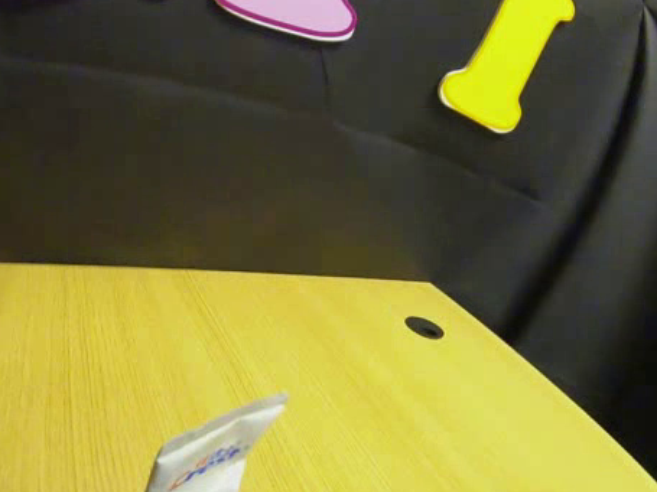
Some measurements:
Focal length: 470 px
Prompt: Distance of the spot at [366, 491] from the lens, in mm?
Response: 293mm

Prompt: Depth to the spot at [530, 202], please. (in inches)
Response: 28.1in

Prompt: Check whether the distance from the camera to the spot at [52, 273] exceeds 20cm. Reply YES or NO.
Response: YES

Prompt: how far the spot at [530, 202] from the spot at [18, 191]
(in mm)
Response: 717mm

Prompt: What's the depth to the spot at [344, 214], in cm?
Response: 57.4cm

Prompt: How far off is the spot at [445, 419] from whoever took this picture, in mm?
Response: 416mm

